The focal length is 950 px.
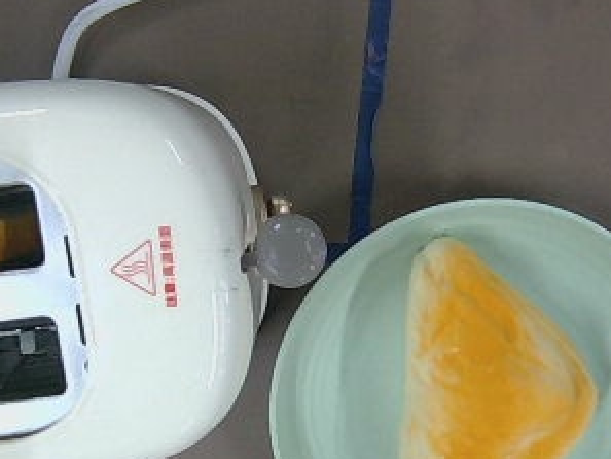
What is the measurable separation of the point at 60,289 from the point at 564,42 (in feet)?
0.87

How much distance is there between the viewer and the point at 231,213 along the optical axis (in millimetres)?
304

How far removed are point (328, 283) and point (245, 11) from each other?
0.421 ft

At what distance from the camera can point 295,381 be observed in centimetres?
44.4

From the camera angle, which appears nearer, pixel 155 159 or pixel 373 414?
pixel 155 159

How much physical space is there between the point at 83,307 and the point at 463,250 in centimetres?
19.3

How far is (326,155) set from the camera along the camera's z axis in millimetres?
448

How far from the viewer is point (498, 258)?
0.45 metres

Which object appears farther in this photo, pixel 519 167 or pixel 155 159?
pixel 519 167

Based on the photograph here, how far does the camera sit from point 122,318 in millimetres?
295

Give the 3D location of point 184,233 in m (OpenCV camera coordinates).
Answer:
(-0.037, 0.001, 0.292)

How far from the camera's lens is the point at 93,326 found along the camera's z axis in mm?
296

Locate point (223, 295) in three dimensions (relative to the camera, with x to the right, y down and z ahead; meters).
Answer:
(-0.026, 0.021, 0.297)

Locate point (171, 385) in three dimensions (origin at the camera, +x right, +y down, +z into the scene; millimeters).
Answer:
(-42, 49, 298)

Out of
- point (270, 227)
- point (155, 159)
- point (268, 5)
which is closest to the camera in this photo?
point (155, 159)

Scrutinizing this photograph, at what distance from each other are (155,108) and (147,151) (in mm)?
15

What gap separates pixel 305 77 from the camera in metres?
0.44

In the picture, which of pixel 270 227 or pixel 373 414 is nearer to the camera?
pixel 270 227

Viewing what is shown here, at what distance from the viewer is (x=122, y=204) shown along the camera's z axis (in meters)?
0.29

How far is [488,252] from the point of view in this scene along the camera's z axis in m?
0.44

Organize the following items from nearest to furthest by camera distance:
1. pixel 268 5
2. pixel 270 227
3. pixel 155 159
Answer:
pixel 155 159 → pixel 270 227 → pixel 268 5

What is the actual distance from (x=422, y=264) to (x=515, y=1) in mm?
126

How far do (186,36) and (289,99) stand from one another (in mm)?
55
